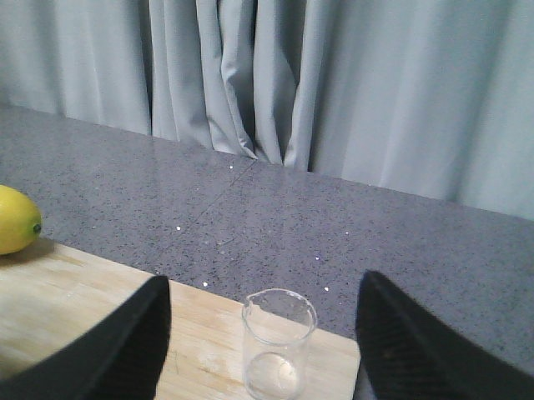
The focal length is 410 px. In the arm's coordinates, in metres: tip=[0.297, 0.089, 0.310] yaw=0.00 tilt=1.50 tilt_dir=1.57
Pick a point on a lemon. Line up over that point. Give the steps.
Lemon: at (15, 217)
Going straight down, the gripper lands: below the picture
Gap right in the picture ≈ -0.217 m
Gap up in the picture ≈ 0.224 m
Picture right, in the arm's axes = (cos(yaw), sin(yaw)) = (cos(0.00), sin(0.00)) = (1.000, 0.000)
Picture up, in the arm's axes = (-sin(yaw), cos(yaw)) = (0.000, 1.000)
Move = gap right · picture right + gap up · picture up = -0.217 · (1.000, 0.000) + 0.224 · (0.000, 1.000) = (-0.217, 0.224) m
Target = tip + move = (0.297, 0.089) + (-0.217, 0.224) = (0.080, 0.313) m
Length of the move = √((-0.217)² + 0.224²) = 0.312 m
Lined up to begin with (within 0.02 m)? 0.312 ≥ 0.02, so no
